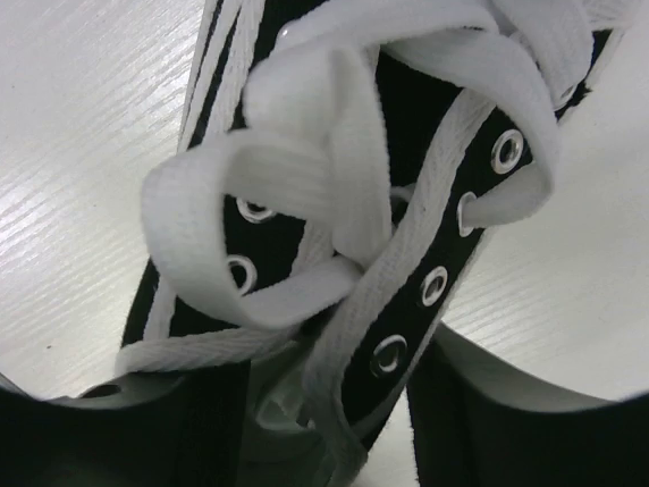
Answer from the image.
Of pixel (421, 95) and pixel (599, 321), which is a longer way from the camera?
Pixel (599, 321), by depth.
Of pixel (159, 98) and pixel (448, 414), which is a longer way from the camera?
Pixel (159, 98), by depth.
Of pixel (173, 388) and pixel (48, 3), which is a longer way from the camera?
Pixel (48, 3), by depth.
What distance separates pixel (599, 321) from pixel (159, 98) (m)?
~0.179 m
how far away is pixel (82, 336) from the camera in this shot
I need it in m.
I'd estimate 0.186 m.
Pixel (82, 336) from pixel (448, 414), distance (m)?
Roughly 0.168 m in a straight line.
